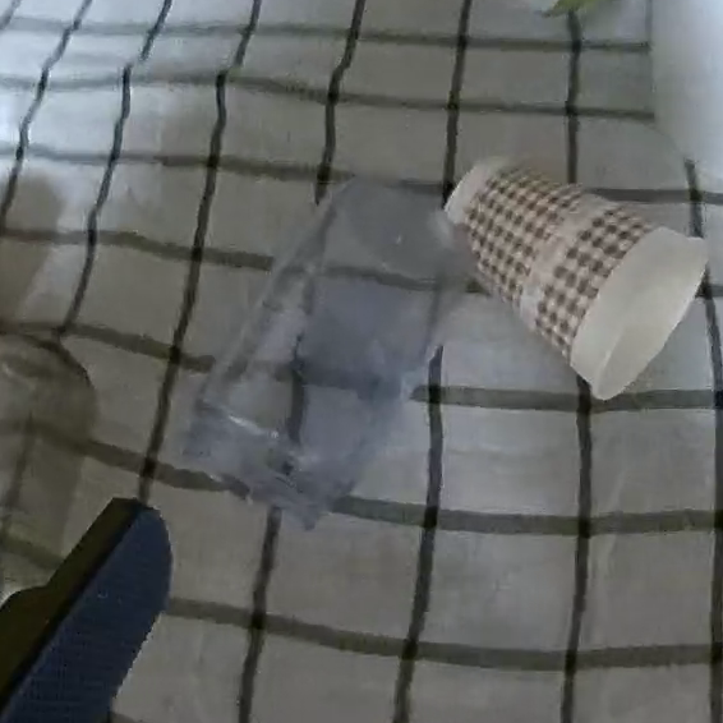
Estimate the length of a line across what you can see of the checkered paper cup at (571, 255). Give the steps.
Actual span ≈ 5.6 cm
Edges: (517, 310), (621, 206)
Span in the image = sqrt((621 - 517)^2 + (310 - 206)^2) = 147 px
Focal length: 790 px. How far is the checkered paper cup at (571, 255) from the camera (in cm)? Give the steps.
Distance from the camera = focal length * actual span / span in the image = 790 * 5.6 / 147 = 30.1 cm
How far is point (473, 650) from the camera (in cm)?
26.9
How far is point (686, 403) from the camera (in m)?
0.32
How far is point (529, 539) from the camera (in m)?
0.29
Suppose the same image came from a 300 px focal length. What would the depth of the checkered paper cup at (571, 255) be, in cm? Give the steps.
Distance from the camera = focal length * actual span / span in the image = 300 * 5.6 / 147 = 11.4 cm
